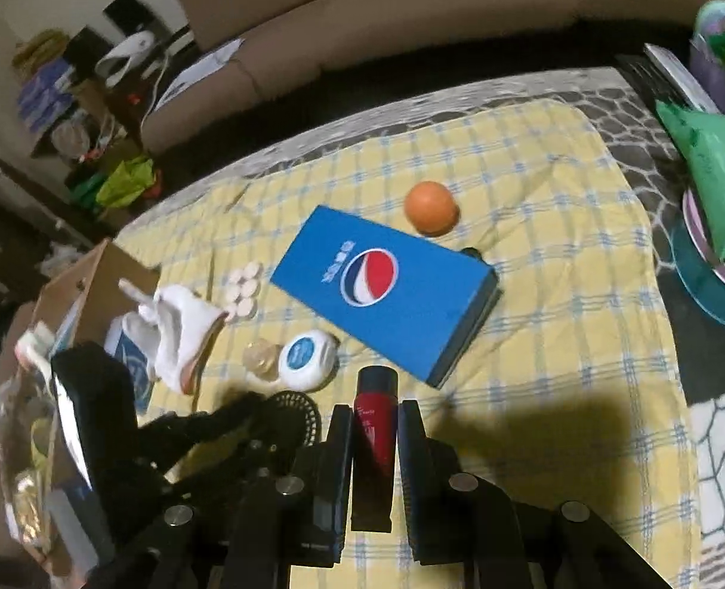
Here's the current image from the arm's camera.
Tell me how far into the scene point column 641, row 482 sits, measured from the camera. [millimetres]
About 138 millimetres.
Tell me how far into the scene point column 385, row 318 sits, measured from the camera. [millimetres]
About 216 millimetres.
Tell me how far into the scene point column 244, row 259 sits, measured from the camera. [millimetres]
About 346 millimetres.
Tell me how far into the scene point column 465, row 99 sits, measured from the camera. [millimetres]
About 345 millimetres.
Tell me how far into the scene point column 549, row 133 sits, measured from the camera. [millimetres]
About 275 millimetres.
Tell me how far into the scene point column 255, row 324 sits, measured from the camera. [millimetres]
About 301 millimetres.
